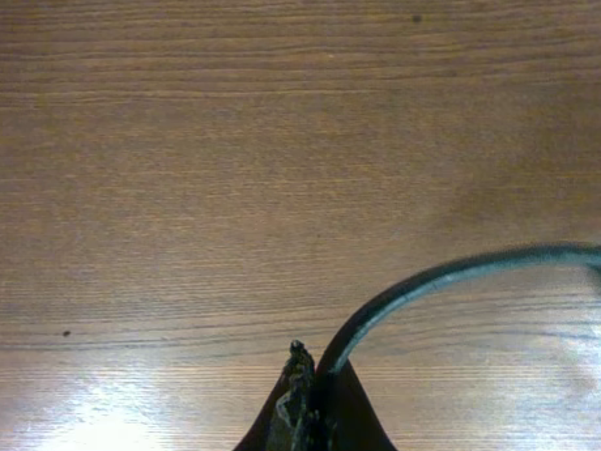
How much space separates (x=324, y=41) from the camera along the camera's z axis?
253 millimetres

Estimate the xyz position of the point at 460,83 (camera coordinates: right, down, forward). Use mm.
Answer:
(96, -85, 247)

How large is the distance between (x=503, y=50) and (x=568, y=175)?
86 mm

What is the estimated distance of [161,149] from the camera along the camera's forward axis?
0.274m

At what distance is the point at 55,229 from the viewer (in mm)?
290

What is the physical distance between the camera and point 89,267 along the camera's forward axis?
0.955 feet

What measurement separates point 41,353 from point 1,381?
3.8 cm

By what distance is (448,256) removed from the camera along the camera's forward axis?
264 millimetres

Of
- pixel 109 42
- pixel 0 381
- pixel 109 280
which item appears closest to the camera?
pixel 109 42

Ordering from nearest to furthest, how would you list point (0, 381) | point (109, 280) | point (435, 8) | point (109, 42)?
point (435, 8), point (109, 42), point (109, 280), point (0, 381)

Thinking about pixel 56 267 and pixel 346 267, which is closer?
pixel 346 267

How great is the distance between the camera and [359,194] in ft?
0.866

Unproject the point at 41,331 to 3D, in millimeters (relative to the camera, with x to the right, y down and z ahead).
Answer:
(-178, 73, 302)

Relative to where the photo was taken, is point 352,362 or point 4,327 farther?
point 4,327

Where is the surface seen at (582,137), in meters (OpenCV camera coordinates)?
(0.170, -0.053, 0.244)

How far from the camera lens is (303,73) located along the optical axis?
25.7 cm

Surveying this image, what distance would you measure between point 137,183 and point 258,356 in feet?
0.452

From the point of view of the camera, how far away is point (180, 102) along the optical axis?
26.8 cm

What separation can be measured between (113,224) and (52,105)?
83 millimetres

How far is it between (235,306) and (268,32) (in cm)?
17.4

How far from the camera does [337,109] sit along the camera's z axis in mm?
258

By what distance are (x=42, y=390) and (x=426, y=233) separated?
0.288 m

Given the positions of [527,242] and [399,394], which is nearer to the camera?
[527,242]
